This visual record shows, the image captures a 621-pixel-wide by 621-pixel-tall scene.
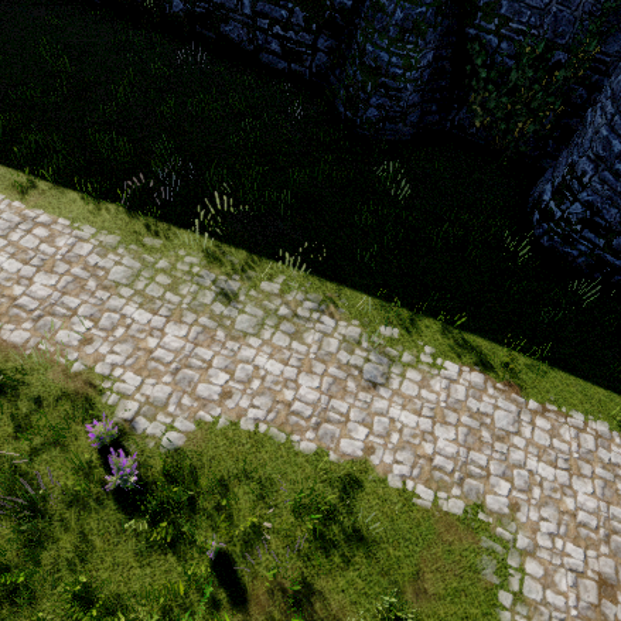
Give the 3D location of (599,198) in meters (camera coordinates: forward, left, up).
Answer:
(10.87, -7.21, 2.76)

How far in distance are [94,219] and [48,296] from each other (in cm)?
218

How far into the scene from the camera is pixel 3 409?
770 centimetres

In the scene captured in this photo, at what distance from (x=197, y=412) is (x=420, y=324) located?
4993 millimetres

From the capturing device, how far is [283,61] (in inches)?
615

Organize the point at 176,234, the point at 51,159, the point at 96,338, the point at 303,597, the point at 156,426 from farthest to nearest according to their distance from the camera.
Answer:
1. the point at 51,159
2. the point at 176,234
3. the point at 96,338
4. the point at 156,426
5. the point at 303,597

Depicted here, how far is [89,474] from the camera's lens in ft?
23.7

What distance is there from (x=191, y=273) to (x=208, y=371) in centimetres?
244

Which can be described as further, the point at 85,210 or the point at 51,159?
the point at 51,159

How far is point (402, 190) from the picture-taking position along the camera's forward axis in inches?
502

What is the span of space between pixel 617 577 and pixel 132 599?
25.4 ft

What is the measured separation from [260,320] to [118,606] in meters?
5.26

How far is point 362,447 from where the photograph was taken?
26.2 ft

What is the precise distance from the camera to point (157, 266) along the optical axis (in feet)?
32.6

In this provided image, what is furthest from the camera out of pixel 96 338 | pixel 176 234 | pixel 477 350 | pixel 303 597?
pixel 176 234

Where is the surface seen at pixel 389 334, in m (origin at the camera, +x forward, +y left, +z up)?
(9.59, -1.73, -0.54)

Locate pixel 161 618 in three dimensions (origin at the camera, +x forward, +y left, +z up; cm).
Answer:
(612, 199, -420)

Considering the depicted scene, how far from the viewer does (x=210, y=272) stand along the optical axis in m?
10.0

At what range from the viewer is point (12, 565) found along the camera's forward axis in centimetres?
642

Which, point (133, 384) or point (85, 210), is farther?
point (85, 210)

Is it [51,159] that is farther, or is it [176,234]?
[51,159]

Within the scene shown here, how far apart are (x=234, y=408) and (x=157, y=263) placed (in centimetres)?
376

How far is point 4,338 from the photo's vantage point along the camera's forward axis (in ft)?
27.9
